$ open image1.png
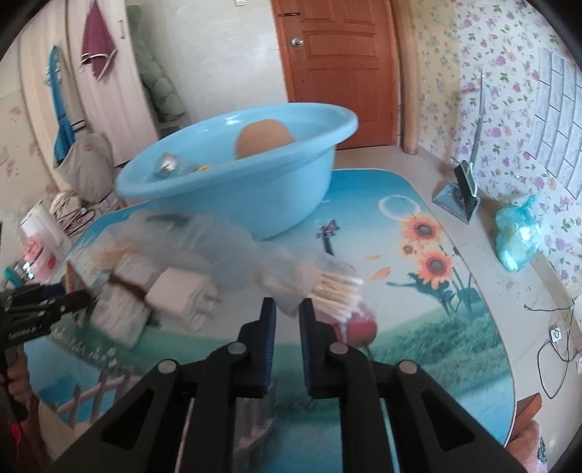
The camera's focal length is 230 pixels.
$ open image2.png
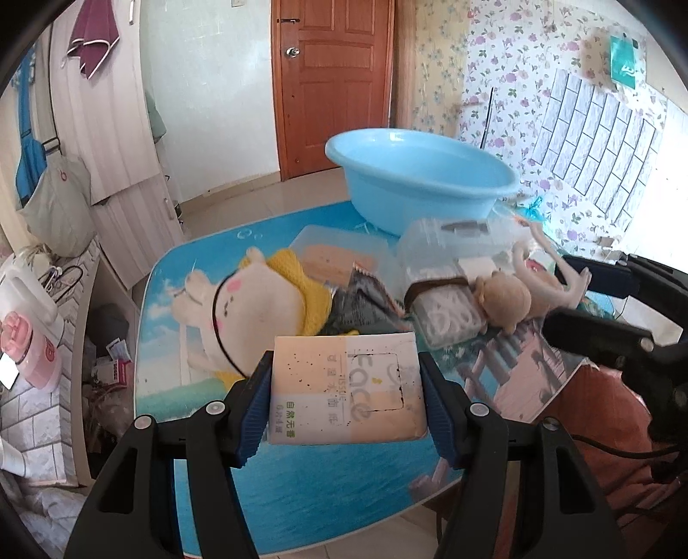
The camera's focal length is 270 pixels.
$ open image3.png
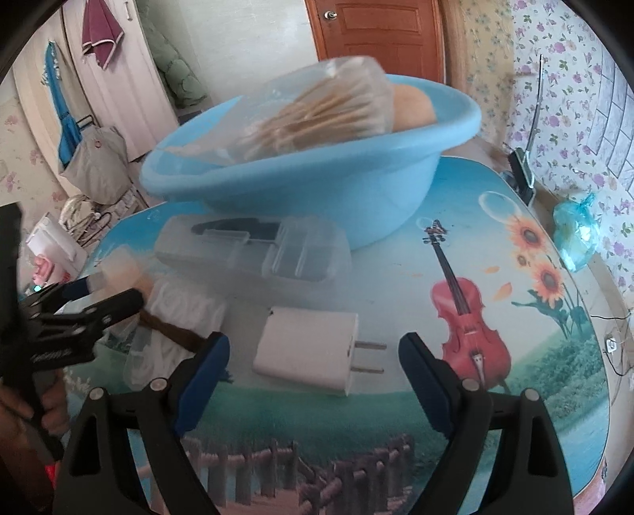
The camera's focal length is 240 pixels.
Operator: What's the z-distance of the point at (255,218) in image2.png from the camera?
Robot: About 131.5 cm
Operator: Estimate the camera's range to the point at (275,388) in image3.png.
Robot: About 11.6 cm
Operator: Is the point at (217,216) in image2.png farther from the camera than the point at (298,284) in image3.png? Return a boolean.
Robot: True
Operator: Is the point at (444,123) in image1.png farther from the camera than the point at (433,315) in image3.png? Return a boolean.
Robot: True
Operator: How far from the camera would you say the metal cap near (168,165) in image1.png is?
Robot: About 22.2 cm
